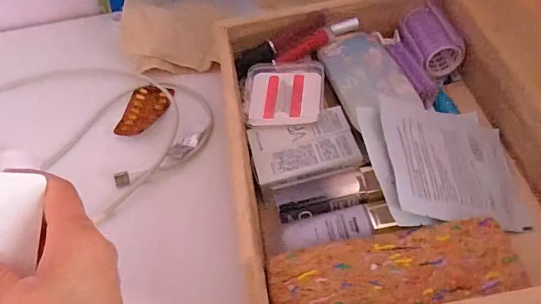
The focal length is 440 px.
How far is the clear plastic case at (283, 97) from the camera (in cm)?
41.6
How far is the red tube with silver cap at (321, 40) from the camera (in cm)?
44.5
